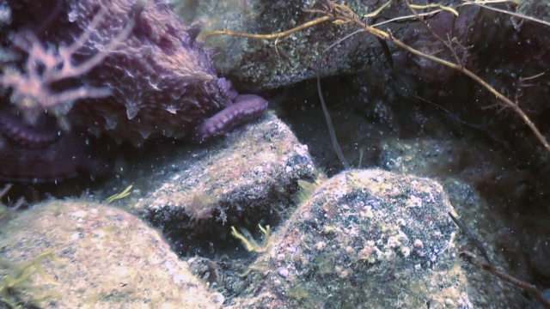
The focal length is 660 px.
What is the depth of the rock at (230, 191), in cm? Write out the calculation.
Edges: (134, 214), (306, 145)
Real size ≈ 25.1 cm
Size in pixels = √((306 − 134)² + (214 − 145)²) = 185 px
Depth = focal length × real size / size in pixels = 660 × 25.1 / 185 = 89.5 cm
